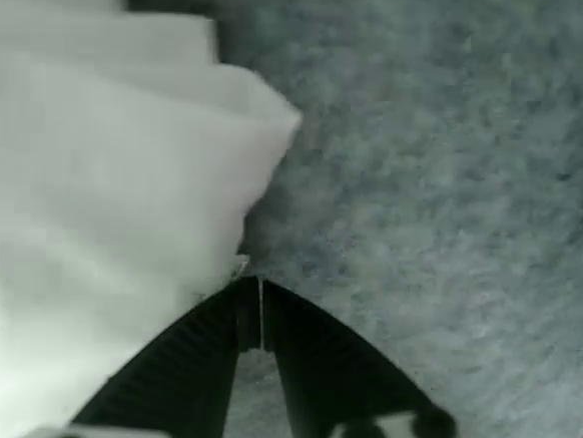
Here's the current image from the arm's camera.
Q: Find the depth of the point at <373, 360>.
A: Approx. 0.099 m.
Q: Pick the nearer of the point at <314, 352> and the point at <116, 435>.
A: The point at <116, 435>.
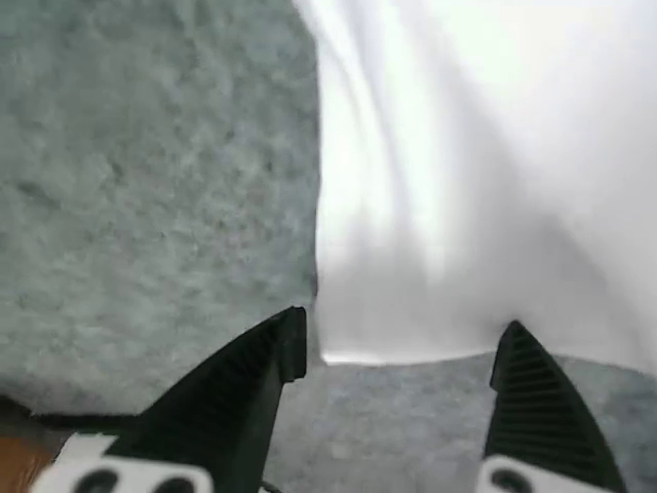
Q: Find the depth of the point at <435, 309>.
A: Approx. 0.129 m.
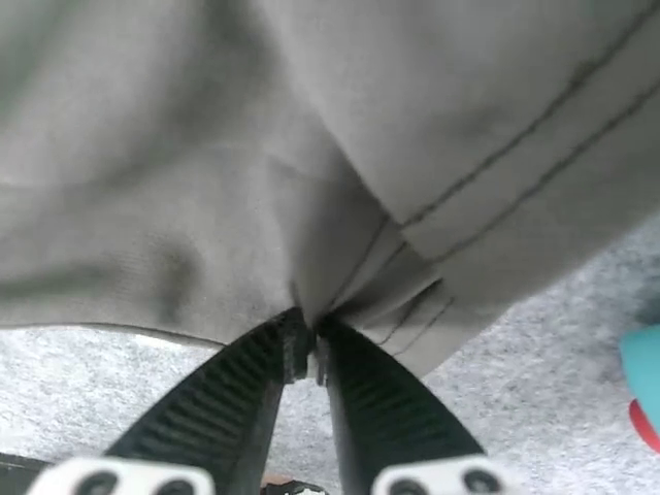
Q: Find the depth of the point at <34, 359>.
A: Approx. 0.197 m.
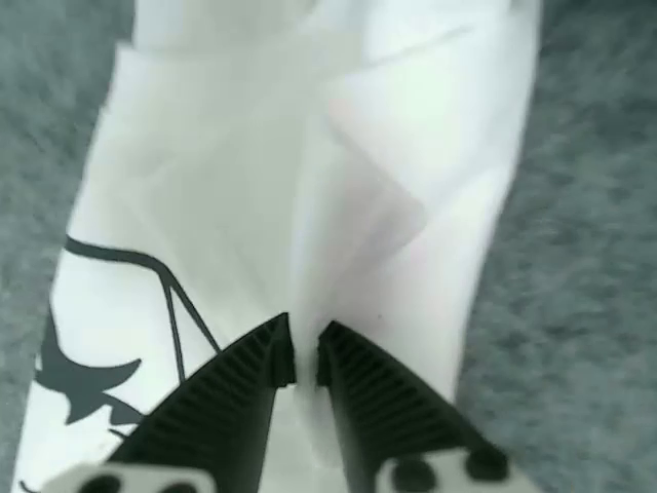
Q: Find the depth of the point at <193, 438>.
A: Approx. 0.088 m.
